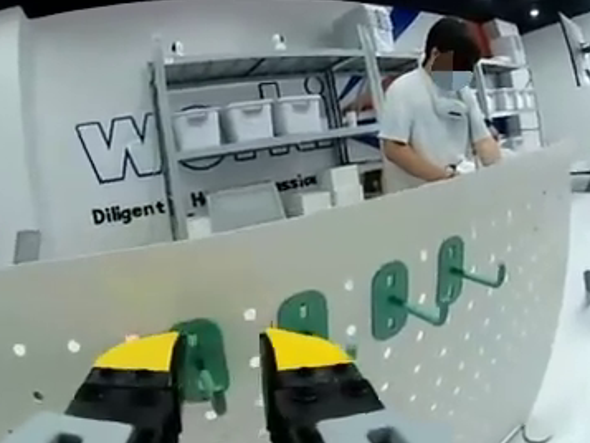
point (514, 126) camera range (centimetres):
361.5
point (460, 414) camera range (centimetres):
24.9
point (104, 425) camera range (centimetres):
6.3
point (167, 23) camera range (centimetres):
225.7
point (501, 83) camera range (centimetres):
379.6
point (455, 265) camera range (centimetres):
20.6
